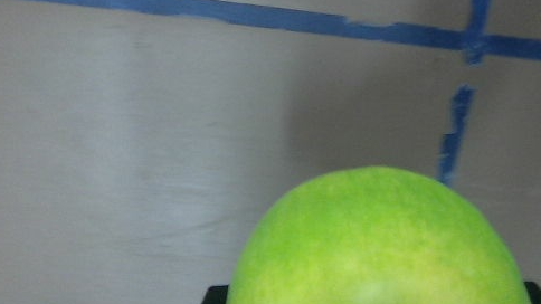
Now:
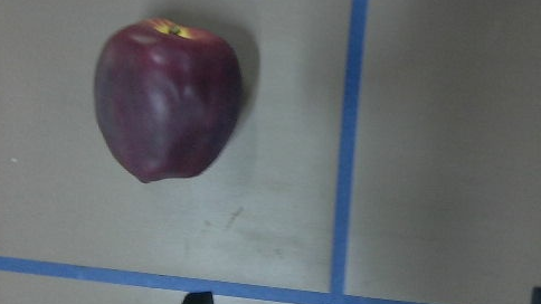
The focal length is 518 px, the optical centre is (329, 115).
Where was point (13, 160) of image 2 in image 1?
out of view
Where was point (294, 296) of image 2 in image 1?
out of view
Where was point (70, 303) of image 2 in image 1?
out of view
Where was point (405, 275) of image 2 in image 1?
out of view
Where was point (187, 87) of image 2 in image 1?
out of view
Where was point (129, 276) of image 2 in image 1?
out of view
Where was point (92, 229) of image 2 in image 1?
out of view
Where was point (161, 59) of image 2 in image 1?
out of view
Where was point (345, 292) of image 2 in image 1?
out of view
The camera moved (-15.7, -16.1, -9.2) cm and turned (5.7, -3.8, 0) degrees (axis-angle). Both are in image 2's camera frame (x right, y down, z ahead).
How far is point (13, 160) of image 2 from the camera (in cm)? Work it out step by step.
Match in image 1: out of view, so can't triangulate
Depth by eye ≈ 33.2 cm
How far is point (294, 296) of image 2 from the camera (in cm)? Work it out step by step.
Match in image 1: out of view, so can't triangulate
Depth by eye ≈ 34.5 cm
